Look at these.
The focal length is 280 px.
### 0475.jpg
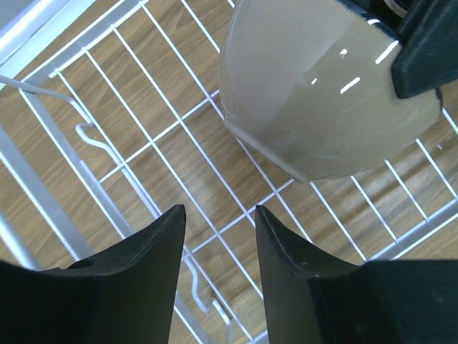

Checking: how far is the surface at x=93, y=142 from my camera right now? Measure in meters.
~0.224 m

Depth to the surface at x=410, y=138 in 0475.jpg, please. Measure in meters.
~0.118 m

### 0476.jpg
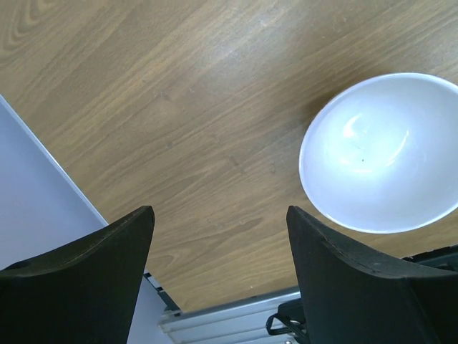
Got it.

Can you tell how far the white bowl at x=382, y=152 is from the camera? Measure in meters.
~0.235 m

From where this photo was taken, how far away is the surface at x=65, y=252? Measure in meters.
~0.085 m

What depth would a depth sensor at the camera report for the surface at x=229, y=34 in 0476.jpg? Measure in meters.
~0.230 m

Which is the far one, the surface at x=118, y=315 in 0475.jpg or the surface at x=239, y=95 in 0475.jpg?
the surface at x=239, y=95 in 0475.jpg

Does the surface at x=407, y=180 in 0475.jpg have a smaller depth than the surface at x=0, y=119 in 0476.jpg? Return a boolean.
true

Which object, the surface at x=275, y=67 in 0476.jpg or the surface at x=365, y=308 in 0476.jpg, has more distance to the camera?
the surface at x=275, y=67 in 0476.jpg

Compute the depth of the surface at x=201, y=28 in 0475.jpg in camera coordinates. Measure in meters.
~0.245 m

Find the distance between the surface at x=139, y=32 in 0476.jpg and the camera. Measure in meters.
~0.246 m

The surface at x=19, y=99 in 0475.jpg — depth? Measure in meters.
~0.256 m

